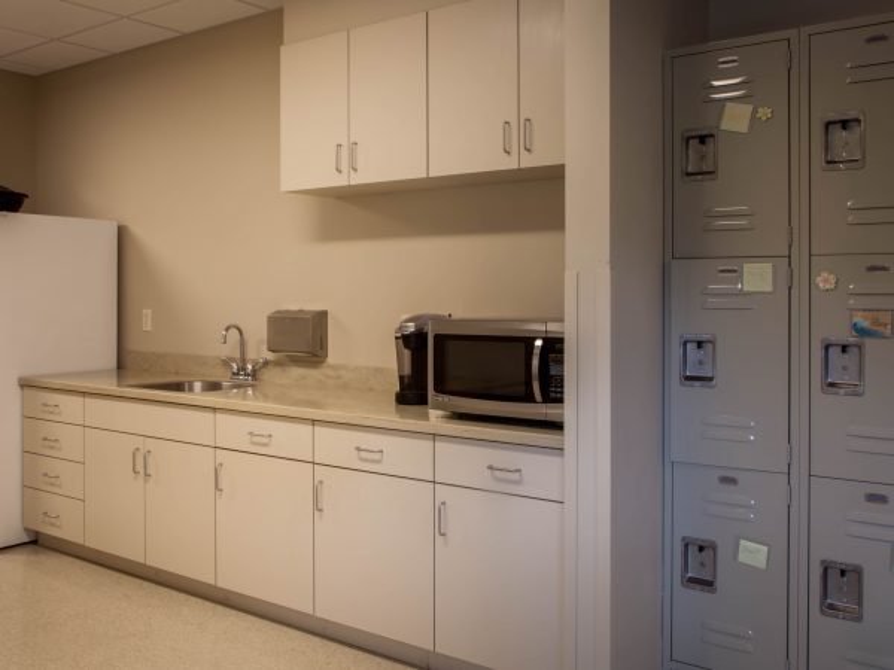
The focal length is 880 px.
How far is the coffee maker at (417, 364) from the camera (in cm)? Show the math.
Opposite edges: (424, 313), (401, 404)
True span ≈ 34.8 cm
Apparent span = √((424 - 401)² + (404 - 313)²) = 94 px
Distance = focal length × true span / apparent span = 880 × 34.8 / 94 = 325.8 cm
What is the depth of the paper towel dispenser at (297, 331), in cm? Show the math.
Opposite edges: (266, 334), (328, 334)
True span ≈ 27.9 cm
Apparent span = 328 - 266 = 62 px
Distance = focal length × true span / apparent span = 880 × 27.9 / 62 = 396.0 cm
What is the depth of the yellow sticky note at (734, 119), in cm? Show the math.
Opposite edges: (739, 102), (733, 132)
True span ≈ 9.1 cm
Apparent span = √((739 - 733)² + (132 - 102)²) = 31 px
Distance = focal length × true span / apparent span = 880 × 9.1 / 31 = 258.3 cm
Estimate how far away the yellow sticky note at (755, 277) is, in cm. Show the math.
Opposite edges: (742, 277), (773, 277)
True span ≈ 9.2 cm
Apparent span = 773 - 742 = 31 px
Distance = focal length × true span / apparent span = 880 × 9.2 / 31 = 261.2 cm
